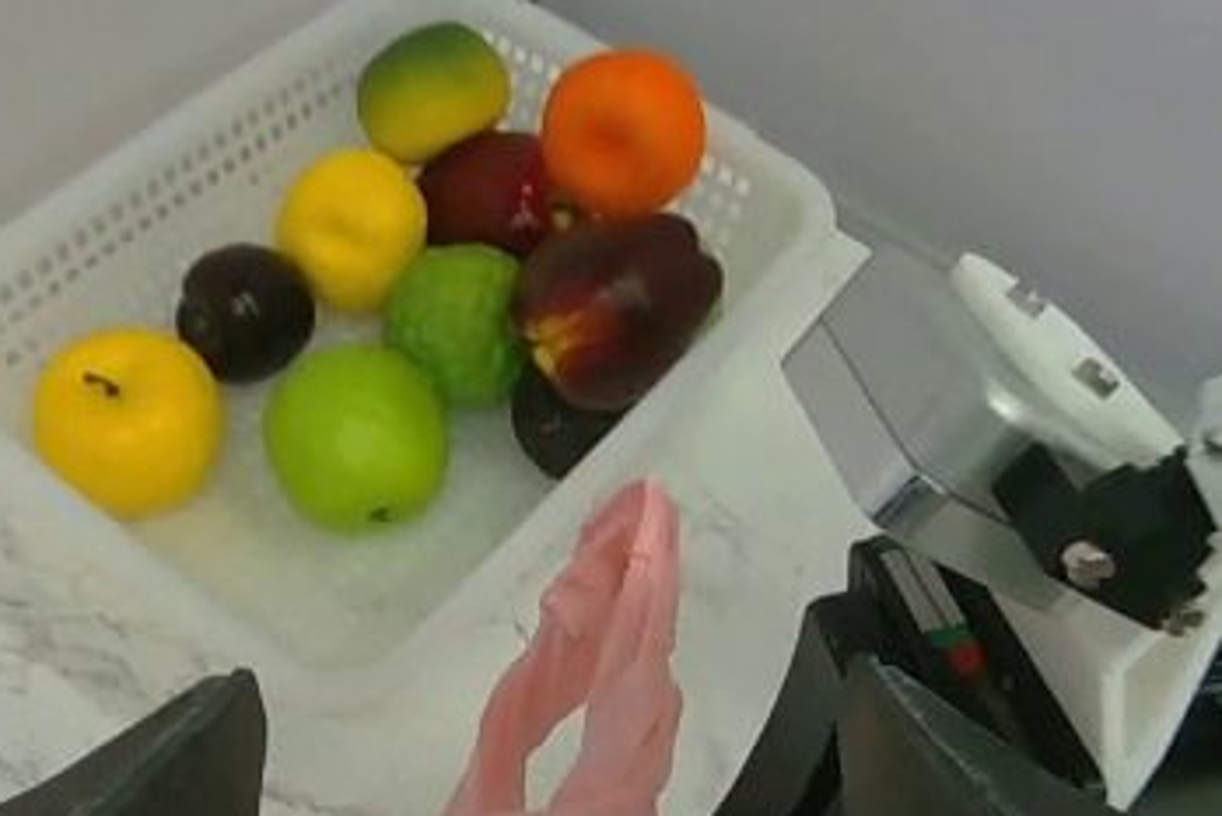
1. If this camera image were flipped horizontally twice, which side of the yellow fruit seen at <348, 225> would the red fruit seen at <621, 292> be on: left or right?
right
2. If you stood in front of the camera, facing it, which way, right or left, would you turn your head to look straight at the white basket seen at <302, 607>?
right
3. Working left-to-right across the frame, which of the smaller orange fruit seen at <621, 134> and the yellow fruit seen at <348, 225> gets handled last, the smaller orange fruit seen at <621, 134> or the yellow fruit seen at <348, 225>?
the smaller orange fruit
